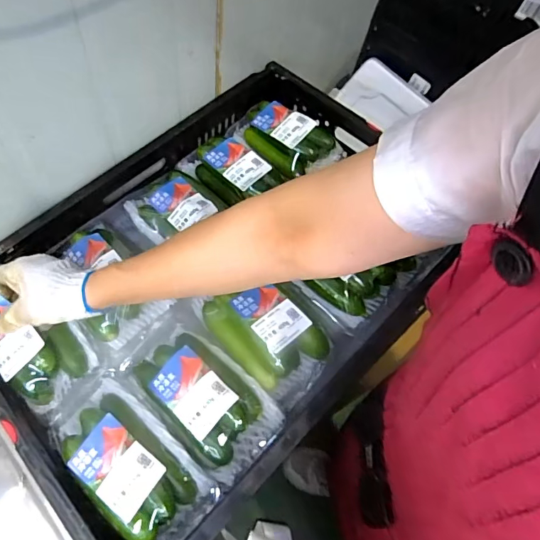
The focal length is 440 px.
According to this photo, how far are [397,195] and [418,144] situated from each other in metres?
0.034

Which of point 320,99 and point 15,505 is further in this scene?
point 320,99

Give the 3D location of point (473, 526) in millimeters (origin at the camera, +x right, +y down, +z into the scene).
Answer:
(115, 148, 298)

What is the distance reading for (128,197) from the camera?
60.2 cm

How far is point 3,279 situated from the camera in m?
0.436

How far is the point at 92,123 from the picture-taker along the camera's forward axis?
55.4 centimetres

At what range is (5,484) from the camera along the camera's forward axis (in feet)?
1.490

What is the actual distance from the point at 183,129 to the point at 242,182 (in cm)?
12.0

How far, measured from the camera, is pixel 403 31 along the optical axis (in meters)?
0.839

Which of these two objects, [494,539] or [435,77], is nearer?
[494,539]

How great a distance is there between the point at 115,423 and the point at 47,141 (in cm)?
32.4

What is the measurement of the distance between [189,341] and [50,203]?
0.829 ft

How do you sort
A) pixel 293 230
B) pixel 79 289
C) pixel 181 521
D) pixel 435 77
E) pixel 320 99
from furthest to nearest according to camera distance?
pixel 435 77
pixel 320 99
pixel 181 521
pixel 79 289
pixel 293 230

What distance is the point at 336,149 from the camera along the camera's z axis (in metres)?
0.675

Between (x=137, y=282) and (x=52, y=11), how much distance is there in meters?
0.263

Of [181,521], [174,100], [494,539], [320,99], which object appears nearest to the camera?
[494,539]

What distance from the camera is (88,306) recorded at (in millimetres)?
417

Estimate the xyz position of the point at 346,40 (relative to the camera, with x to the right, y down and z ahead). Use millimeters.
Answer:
(138, -439, 833)

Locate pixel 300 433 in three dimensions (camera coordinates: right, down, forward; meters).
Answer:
(0.024, 0.155, 0.452)

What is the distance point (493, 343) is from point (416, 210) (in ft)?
0.280

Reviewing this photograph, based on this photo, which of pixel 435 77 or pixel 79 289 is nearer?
pixel 79 289

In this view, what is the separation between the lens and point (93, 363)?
49.3 centimetres

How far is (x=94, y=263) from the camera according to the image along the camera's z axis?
0.495 metres
